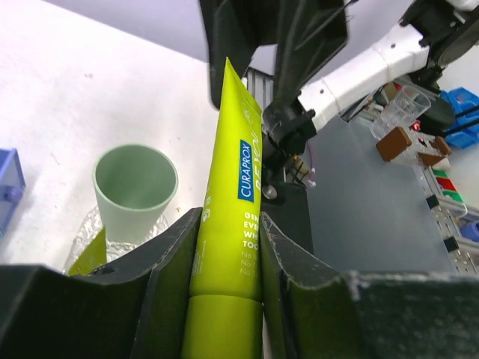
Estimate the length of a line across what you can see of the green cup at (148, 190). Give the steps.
True size ≈ 8.2 cm
Endpoints: (97, 200), (177, 186)
Size in the image = √((177 − 97)² + (200 − 186)²) = 81 px
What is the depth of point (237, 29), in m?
0.214
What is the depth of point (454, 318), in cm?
3.3
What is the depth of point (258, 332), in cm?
2.9
